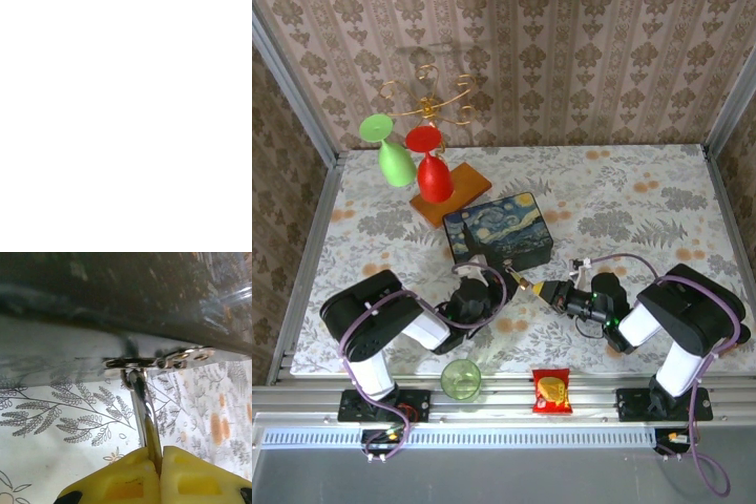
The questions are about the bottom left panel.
How far is it from the fingertips to the hasp seen at (160,361)? Tell me briefly.
The hasp seen at (160,361) sits 0.038 meters from the gripper's fingertips.
